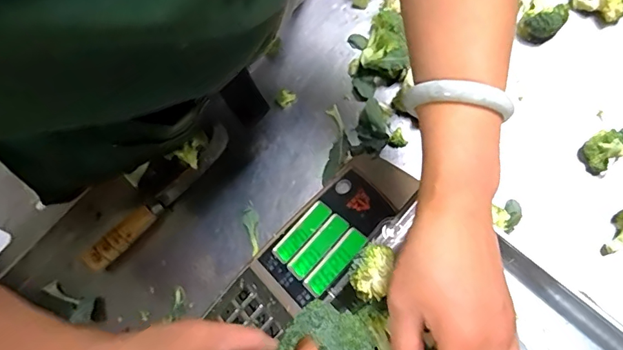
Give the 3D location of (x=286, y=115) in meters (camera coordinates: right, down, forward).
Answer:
(-0.027, -0.070, 0.564)

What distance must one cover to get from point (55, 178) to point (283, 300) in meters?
0.26

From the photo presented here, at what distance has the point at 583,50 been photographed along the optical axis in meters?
0.54

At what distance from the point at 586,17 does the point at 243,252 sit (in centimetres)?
49.5

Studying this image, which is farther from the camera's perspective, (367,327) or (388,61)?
(388,61)

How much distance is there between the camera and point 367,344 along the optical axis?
31.0 cm

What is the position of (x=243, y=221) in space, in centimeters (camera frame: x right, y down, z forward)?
(-7.3, 5.2, 52.9)

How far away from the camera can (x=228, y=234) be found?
0.53m

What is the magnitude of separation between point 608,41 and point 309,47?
365mm

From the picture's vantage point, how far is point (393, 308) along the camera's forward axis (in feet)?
0.90

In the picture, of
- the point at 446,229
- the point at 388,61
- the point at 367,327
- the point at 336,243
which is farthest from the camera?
the point at 388,61

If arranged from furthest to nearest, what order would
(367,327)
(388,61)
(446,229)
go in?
1. (388,61)
2. (367,327)
3. (446,229)

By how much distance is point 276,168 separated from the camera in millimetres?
545

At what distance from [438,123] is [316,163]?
0.897 ft

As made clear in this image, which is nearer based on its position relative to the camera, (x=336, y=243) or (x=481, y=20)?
(x=481, y=20)

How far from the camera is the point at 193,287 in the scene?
52.3 cm

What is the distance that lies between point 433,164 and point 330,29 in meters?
0.36

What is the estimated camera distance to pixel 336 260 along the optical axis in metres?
0.45

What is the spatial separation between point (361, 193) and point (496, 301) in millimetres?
227

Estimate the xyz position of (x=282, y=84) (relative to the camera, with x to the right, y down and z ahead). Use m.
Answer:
(-0.032, -0.108, 0.577)

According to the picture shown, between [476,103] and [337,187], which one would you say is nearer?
[476,103]

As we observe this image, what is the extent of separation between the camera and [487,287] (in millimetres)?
259

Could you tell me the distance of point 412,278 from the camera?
268 mm
